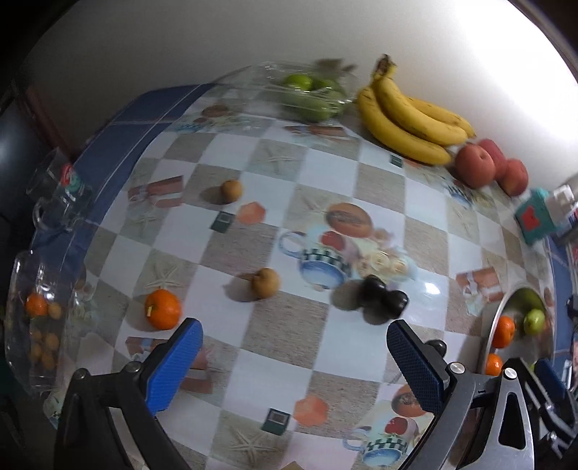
What is the depth value of the point at [304, 66]? Answer in centimetres.
30 centimeters.
How far does the camera sit from the checked tablecloth at [325, 346]? Answer in centimetres.
18 centimeters.
For the log: distance between the point at [191, 107] and the checked tablecloth at [325, 346]? Answer in centimetres.
44 centimeters.
Please tell me the depth of the point at [246, 389] as seen from the camera. Answer in centimetres.
17 centimeters.
How far does the camera sit from the point at [447, 346]? Answer in centimetres.
18 centimeters.
What's the depth of the point at [201, 204] in this frame? Answer in centimetres.
24 centimeters.
